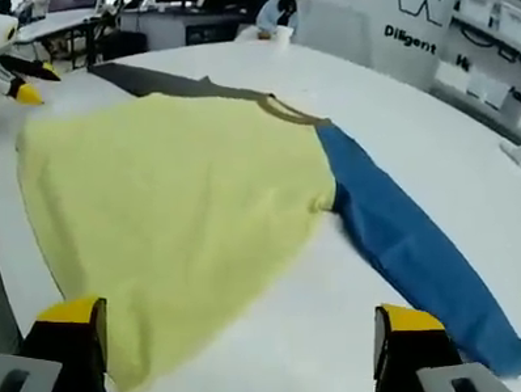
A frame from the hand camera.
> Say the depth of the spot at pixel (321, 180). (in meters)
Estimated at 0.294 m.
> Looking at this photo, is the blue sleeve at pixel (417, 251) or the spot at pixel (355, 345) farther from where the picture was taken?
I'd go with the blue sleeve at pixel (417, 251).
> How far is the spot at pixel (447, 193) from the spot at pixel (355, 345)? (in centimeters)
Approximately 29.7 cm.
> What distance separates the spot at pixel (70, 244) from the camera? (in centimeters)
Somewhere near 18.8 cm.
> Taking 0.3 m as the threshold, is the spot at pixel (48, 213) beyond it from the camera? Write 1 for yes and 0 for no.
0
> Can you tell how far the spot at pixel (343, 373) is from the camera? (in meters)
Around 0.156 m.
